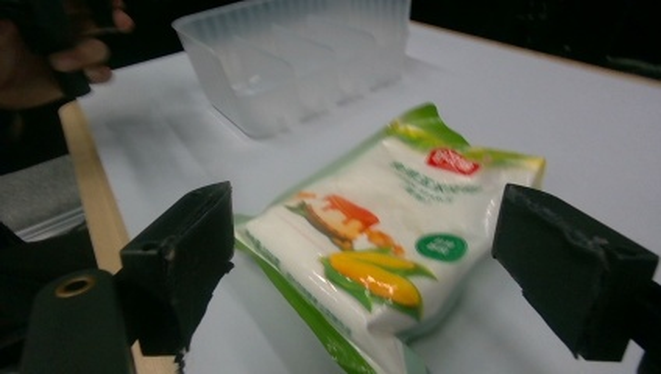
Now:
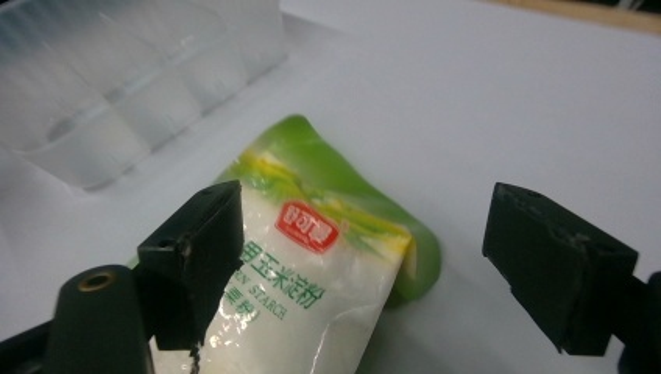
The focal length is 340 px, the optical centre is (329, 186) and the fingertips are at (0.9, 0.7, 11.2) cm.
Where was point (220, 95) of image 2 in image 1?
[353, 93]
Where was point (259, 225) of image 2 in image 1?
[412, 160]
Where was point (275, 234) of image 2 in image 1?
[426, 166]
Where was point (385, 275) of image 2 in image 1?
[529, 176]
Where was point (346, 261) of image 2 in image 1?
[492, 175]
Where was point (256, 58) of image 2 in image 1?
[381, 74]
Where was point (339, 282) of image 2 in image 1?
[488, 186]
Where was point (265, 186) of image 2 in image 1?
[412, 141]
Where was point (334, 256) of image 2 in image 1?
[480, 175]
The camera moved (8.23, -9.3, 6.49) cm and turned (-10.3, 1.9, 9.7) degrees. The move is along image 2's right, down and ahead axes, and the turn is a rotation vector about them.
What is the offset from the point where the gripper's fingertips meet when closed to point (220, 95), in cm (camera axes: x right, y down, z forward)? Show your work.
Match in image 1: (353, 93)
Lens distortion: small
Without the rotation = (353, 93) rotated by (10.3, -1.9, -9.7) degrees = (320, 22)
Disparity in x = 320 - 220 = 100 px
Pixels from centre = 320 - 329 = -9 px
Depth = (focal length * move right - pixels from centre * move ahead) / disparity = (340 * 8.23 - (-9) * 6.49) / 100 = (2798.2 - (-58.41)) / 100 = 2856.61 / 100 = 28.6 cm
Right of the camera = (x - centre x) * depth / focal length = (220 - 329) * 28.6 / 340 = -9.2 cm
Down from the camera = (y - centre y) * depth / focal length = (95 - 186) * 28.6 / 340 = -7.7 cm
From the fingertips = (right, down, depth) - fingertips = (-9.2, -7.7, 28.6) - (0.9, 0.7, 11.2) = (-10.1, -8.4, 17.4) cm
Is that point where the fingertips would close? no
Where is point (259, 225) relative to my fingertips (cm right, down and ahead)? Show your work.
Match in image 1: (412, 160)
Lens distortion: small
Without the rotation = (412, 160) rotated by (10.3, -1.9, -9.7) degrees = (392, 84)
Disparity in y = 84 - 225 = -141 px
Pixels from centre = 84 - 186 = -102 px
Depth = (focal length * move down - pixels from centre * move ahead) / disparity = (340 * (-9.3) - (-102) * 6.49) / (-141) = (-3162 - (-661.98)) / (-141) = -2500.02 / (-141) = 17.7 cm
Right of the camera = (x - centre x) * depth / focal length = (259 - 329) * 17.7 / 340 = -3.6 cm
Down from the camera = (y - centre y) * depth / focal length = (225 - 186) * 17.7 / 340 = 2.0 cm
From the fingertips = (right, down, depth) - fingertips = (-3.6, 2.0, 17.7) - (0.9, 0.7, 11.2) = (-4.5, 1.3, 6.5) cm
Is that point where the fingertips would close? no
